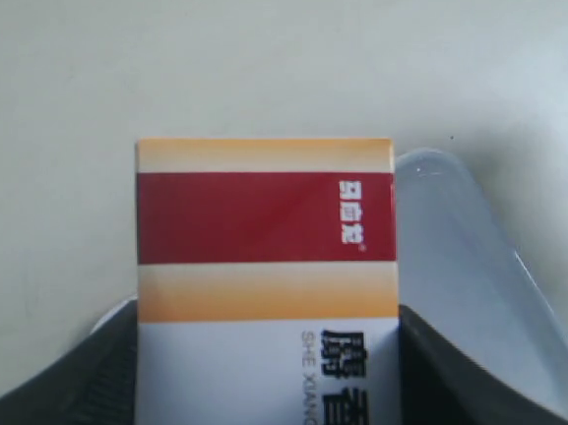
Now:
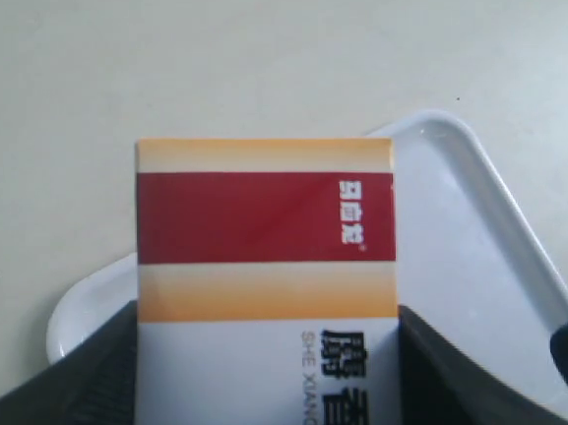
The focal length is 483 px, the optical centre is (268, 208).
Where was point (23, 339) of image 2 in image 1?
hidden
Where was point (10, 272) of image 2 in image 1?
[49, 301]
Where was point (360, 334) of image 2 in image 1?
moved
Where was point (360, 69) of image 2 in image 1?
[363, 112]
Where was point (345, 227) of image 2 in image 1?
moved
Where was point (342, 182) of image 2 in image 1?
moved
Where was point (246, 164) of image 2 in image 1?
moved
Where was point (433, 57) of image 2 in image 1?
[429, 100]
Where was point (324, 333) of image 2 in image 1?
moved
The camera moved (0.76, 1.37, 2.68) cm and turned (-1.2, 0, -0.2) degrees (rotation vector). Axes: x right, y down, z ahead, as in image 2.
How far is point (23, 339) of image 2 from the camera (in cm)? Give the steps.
In image 1: hidden, so can't triangulate
Depth by eye ≈ 23.7 cm
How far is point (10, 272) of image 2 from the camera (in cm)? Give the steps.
In image 1: (49, 301)
Lens distortion: small
Without the rotation = (49, 301) rotated by (1.2, 0, 0.2) degrees = (50, 290)
Parallax in x = 50 − 10 = 40 px
Pixels from centre = 50 − 268 = -218 px
Depth = (focal length × move right − pixels from centre × move ahead) ÷ parallax = (483 × 0.76 − (-218) × 2.68) ÷ 40 = (367.08 − (-584.24)) ÷ 40 = 951.32 ÷ 40 = 23.8 cm
